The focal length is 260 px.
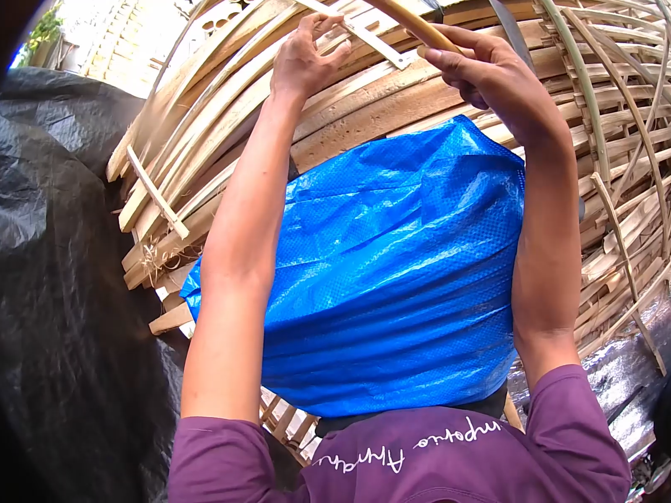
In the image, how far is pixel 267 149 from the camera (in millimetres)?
249

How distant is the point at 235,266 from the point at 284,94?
211 millimetres

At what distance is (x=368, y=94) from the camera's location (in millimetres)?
312

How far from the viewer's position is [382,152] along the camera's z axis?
31.6 cm

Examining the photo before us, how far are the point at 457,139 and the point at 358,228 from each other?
17.1cm

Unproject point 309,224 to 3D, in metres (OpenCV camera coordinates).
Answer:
(-0.035, -0.037, 0.352)

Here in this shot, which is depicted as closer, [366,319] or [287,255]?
[366,319]

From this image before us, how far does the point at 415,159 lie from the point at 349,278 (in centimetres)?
17.4

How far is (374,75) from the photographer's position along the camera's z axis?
0.274 meters

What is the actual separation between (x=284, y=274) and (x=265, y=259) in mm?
112

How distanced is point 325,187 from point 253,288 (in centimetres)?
17.8

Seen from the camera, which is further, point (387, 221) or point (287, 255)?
point (287, 255)

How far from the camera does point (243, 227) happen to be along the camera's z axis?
0.227m

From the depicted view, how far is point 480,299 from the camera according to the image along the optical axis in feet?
0.843

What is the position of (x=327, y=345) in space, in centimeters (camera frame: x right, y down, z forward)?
(-1.2, 12.6, 32.9)

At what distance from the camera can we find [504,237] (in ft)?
0.731

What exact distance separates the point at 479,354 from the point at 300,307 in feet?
0.804

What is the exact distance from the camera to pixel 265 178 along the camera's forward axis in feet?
0.801

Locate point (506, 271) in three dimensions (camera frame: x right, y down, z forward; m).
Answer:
(0.185, 0.023, 0.236)

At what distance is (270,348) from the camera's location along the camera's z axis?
34.9cm
